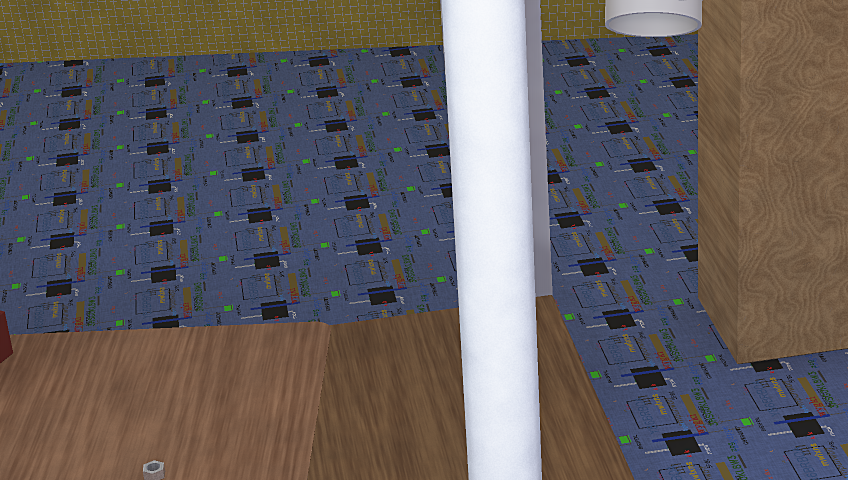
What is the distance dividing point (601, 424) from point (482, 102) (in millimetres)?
636

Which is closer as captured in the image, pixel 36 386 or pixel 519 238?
pixel 519 238

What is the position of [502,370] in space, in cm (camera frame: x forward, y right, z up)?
(91.4, 4.0, -6.7)

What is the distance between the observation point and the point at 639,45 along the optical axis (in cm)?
413.4

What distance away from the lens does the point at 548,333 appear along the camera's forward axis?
1.571 m

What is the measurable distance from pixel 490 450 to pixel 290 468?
0.504 m

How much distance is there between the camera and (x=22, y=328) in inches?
124.50

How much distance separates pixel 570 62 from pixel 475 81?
3.256 m

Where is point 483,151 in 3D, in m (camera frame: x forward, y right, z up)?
(0.863, 0.029, 0.043)

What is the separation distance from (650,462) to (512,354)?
1.801 m

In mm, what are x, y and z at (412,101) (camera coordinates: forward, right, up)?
(3938, -25, 305)

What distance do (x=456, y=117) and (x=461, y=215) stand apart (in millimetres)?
52

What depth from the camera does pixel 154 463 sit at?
1420 mm

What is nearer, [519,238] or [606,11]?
[519,238]

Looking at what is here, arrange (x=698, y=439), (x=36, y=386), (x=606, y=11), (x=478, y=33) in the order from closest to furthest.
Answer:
(x=478, y=33), (x=606, y=11), (x=36, y=386), (x=698, y=439)

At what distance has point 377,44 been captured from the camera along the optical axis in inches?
166.79

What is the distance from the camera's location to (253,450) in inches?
56.71

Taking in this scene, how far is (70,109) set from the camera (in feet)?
13.242

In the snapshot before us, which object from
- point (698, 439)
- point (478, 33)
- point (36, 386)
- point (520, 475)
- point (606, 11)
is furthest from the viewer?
point (698, 439)

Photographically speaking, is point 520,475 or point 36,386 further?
point 36,386

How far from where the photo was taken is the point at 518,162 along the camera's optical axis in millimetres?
871

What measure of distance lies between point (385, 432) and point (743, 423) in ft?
4.582

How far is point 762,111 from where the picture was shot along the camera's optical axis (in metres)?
2.685
